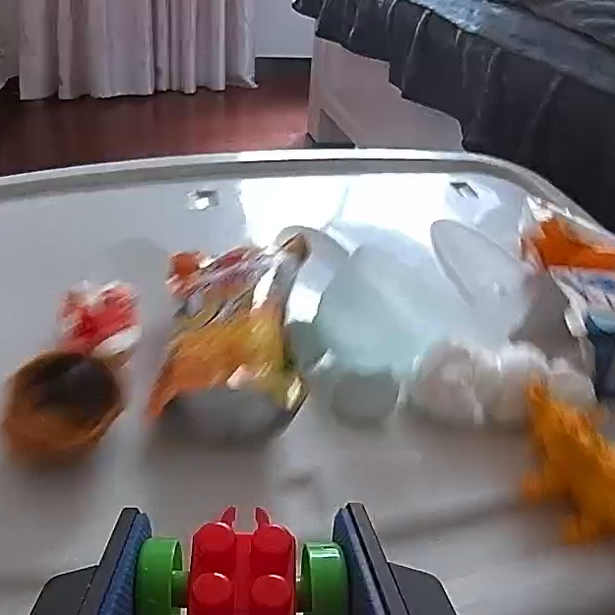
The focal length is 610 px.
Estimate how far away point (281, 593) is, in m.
0.098
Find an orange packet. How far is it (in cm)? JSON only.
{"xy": [577, 247], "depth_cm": 35.4}
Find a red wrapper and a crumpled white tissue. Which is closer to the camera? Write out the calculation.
Red wrapper: pixel (99, 321), depth ≈ 29.6 cm
Crumpled white tissue: pixel (478, 370), depth ≈ 26.6 cm
Comparison: 26.6 < 29.6
Closer: crumpled white tissue
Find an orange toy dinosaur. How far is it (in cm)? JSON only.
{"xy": [596, 468], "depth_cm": 22.1}
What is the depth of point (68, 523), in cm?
23.2
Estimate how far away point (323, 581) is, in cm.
10.3
